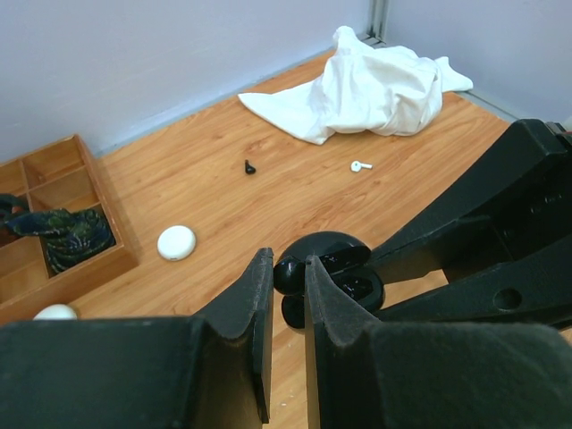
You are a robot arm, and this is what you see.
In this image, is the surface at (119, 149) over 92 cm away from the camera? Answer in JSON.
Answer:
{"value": false}
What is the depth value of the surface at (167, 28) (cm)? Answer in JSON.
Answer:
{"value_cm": 55.3}
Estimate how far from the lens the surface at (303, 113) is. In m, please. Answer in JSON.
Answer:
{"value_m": 0.610}
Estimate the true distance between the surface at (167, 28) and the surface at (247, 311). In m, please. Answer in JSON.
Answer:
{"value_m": 0.602}
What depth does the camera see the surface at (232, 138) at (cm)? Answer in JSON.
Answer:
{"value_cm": 59.7}
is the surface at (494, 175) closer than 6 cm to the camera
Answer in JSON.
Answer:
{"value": false}
